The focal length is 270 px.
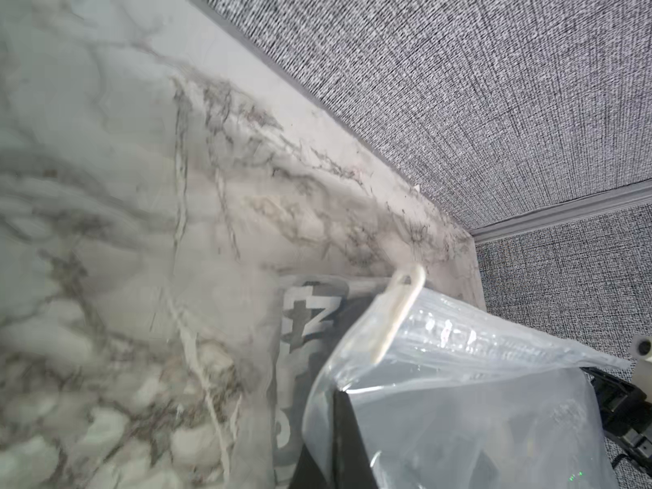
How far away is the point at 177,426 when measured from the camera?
6.33 inches

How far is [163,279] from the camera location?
0.563 ft

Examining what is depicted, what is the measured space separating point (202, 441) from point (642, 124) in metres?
0.70

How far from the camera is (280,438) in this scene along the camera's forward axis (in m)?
0.21

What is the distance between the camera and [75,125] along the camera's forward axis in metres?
0.16

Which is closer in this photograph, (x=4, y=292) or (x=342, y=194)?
(x=4, y=292)

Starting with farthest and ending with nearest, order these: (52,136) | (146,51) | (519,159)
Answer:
(519,159) > (146,51) > (52,136)

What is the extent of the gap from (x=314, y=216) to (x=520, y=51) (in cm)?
32.2

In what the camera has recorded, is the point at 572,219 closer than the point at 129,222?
No

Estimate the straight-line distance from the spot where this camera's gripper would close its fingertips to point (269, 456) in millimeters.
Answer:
146

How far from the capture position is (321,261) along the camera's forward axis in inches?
11.03

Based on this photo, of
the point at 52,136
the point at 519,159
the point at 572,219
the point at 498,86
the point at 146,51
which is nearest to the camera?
the point at 52,136

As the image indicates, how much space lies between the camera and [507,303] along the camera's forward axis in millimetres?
724

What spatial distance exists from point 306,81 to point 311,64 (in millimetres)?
20

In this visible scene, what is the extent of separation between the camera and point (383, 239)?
0.38 m

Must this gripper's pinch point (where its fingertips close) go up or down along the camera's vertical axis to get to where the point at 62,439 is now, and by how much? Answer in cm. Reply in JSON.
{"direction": "down", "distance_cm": 3.3}

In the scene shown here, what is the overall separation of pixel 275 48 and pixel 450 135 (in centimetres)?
30.1

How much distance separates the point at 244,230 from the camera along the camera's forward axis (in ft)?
0.73

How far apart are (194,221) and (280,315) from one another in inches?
3.81

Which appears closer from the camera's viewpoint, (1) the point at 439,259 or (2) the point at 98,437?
(2) the point at 98,437

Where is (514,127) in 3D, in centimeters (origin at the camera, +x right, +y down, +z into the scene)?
(30.3, -17.6, 44.1)

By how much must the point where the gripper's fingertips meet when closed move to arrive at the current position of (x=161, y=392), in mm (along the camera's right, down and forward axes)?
(-97, 29, 64)

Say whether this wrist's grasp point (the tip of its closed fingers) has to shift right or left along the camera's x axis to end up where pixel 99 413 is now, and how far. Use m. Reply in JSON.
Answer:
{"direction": "left", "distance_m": 0.116}

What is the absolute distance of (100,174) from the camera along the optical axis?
0.523ft

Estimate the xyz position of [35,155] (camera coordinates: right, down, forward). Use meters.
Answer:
(-0.149, -0.042, 0.141)

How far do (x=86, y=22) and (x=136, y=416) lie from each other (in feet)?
0.72

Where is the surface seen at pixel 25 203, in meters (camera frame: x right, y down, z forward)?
(-0.147, -0.019, 0.135)
